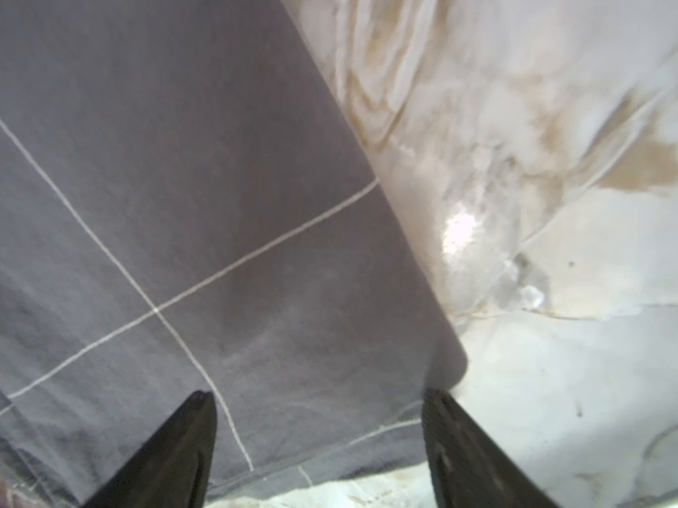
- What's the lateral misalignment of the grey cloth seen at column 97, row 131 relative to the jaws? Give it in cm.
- 6.8 cm to the left
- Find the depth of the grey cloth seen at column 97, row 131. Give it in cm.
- 9.3 cm
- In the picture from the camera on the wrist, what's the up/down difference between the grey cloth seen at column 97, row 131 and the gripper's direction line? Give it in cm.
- 7.1 cm up
